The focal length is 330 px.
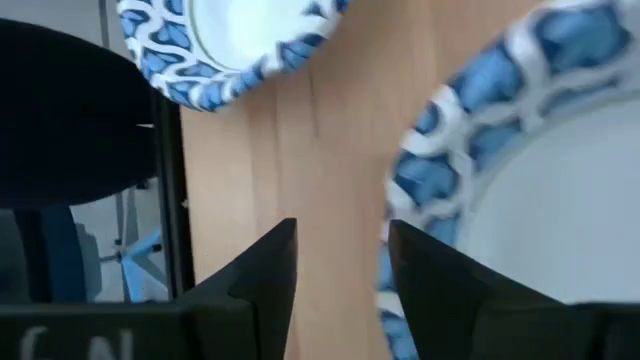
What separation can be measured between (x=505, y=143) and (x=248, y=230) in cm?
16.0

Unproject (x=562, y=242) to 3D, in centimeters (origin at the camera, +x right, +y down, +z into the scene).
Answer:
(9.5, 2.5, 12.6)

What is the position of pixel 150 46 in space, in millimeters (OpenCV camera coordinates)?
(-106, -82, 198)

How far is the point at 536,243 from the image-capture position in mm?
130

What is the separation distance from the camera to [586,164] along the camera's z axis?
0.397 ft

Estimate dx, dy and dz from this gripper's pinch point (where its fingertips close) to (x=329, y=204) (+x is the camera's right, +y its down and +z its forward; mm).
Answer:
(-6, -4, 74)

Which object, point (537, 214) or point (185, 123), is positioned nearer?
point (537, 214)

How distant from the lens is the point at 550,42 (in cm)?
9.3

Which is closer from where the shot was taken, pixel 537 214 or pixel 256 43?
pixel 537 214

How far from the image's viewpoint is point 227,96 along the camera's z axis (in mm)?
156

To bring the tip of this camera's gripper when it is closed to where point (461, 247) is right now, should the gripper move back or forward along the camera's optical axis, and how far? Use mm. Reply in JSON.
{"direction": "forward", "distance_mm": 32}

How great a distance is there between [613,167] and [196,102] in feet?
0.604

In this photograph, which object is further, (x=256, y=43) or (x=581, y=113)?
(x=256, y=43)

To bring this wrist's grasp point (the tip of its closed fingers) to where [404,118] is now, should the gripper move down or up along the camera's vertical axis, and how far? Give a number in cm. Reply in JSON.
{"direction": "up", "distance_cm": 4.8}

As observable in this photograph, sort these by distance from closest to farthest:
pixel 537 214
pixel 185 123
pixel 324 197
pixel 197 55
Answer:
pixel 537 214
pixel 324 197
pixel 197 55
pixel 185 123

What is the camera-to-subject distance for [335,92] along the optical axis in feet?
0.588

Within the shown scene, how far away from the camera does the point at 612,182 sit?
11.7cm

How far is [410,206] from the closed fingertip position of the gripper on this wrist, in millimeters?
24

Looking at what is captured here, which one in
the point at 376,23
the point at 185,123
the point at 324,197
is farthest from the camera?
the point at 185,123

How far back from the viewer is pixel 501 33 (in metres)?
0.135

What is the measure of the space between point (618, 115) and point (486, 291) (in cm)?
10.3

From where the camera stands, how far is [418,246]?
85 mm

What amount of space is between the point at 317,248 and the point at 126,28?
181 mm

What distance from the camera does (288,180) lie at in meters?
0.199

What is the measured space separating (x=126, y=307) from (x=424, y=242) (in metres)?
0.071

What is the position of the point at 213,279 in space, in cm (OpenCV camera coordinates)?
(-2.1, 2.0, 6.4)

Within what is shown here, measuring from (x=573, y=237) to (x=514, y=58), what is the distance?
7.7cm
